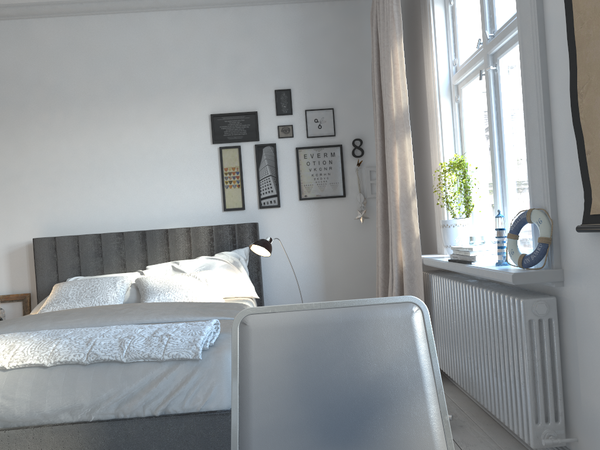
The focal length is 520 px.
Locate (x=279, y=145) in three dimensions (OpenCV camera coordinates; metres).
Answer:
(-0.16, -0.70, 4.09)

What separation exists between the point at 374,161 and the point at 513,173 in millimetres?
1715

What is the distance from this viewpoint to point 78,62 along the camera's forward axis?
403 centimetres

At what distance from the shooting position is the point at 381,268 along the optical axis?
11.8ft

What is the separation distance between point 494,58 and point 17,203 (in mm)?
3523

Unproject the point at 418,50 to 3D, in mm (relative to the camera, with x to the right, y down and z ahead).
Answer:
(793, -1233, 3473)

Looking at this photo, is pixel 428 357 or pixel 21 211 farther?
pixel 21 211

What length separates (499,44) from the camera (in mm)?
2416

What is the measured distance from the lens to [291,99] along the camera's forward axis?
4.07 m

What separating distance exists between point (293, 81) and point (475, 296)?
244cm

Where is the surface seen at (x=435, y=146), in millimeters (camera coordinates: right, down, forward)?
(831, -540, 3198)

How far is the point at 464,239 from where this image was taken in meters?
2.78

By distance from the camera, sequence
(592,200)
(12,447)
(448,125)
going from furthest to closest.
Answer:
(448,125)
(12,447)
(592,200)

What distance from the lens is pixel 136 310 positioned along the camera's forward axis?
272 cm

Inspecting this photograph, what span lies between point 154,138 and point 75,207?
0.82 metres

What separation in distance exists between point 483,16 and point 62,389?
249 centimetres

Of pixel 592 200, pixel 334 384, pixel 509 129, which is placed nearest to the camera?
pixel 334 384

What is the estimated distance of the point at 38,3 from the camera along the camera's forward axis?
3.92 meters

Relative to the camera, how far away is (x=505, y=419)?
210cm

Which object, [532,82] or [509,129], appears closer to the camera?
[532,82]

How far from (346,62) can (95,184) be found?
219cm

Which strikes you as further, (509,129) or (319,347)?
(509,129)

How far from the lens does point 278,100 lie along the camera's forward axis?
4.08 metres
